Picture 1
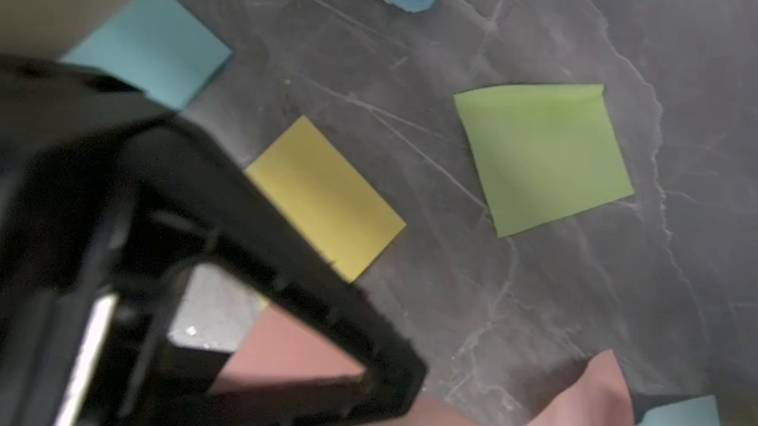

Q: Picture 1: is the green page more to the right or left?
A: right
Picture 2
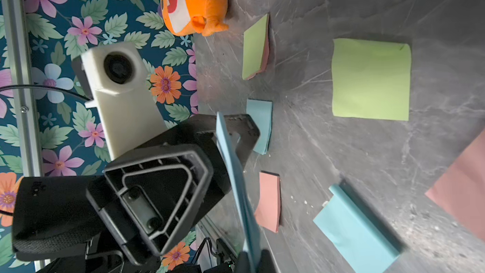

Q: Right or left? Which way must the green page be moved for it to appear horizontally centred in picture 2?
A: left
